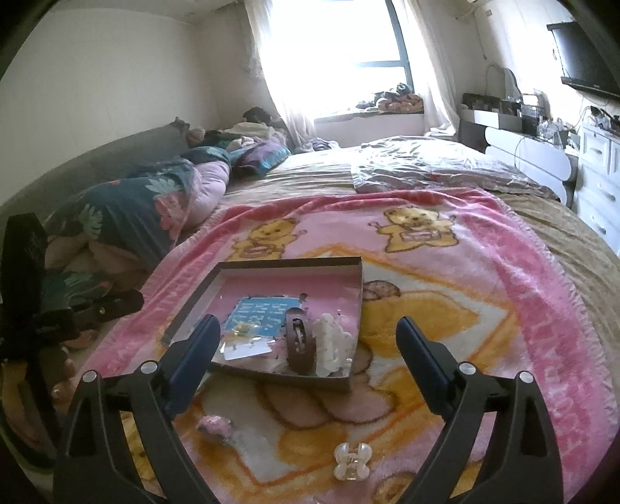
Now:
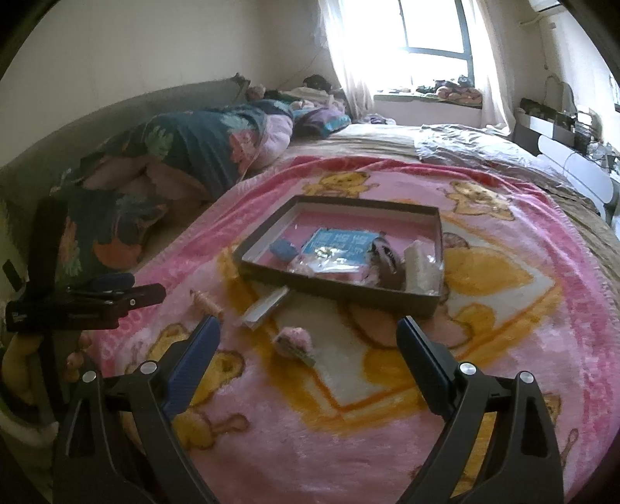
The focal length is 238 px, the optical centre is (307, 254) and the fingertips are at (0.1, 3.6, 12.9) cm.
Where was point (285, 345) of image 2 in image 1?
[204, 433]
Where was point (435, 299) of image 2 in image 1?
[345, 379]
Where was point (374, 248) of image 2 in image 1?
[285, 323]
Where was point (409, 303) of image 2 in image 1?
[318, 384]
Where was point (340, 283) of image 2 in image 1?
[250, 370]
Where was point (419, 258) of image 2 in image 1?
[327, 335]
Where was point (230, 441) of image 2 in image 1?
out of view
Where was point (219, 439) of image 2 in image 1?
out of view
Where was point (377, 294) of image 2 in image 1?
[285, 379]
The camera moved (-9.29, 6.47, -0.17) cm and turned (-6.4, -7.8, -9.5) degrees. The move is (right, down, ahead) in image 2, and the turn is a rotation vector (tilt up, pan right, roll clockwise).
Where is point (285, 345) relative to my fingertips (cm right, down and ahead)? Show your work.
Match in image 1: (204, 433)
Lens distortion: too large to triangulate
Depth ≈ 22.8 cm
Right of the camera ≈ -2.3 cm
Down from the camera ≈ 9.1 cm
From the fingertips = (right, down, depth) − fingertips = (-2.3, 9.1, 22.8) − (0.1, 3.6, 12.9) = (-2.4, 5.5, 9.9) cm
Between the fingers? no
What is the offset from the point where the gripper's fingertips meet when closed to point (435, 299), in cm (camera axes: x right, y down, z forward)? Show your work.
Match in image 1: (345, 379)
Lens distortion: too large to triangulate
Depth ≈ 23.6 cm
Right of the camera ≈ 14.3 cm
Down from the camera ≈ 5.1 cm
From the fingertips = (right, down, depth) − fingertips = (14.3, 5.1, 23.6) − (0.1, 3.6, 12.9) = (14.2, 1.5, 10.7) cm
Between the fingers? no
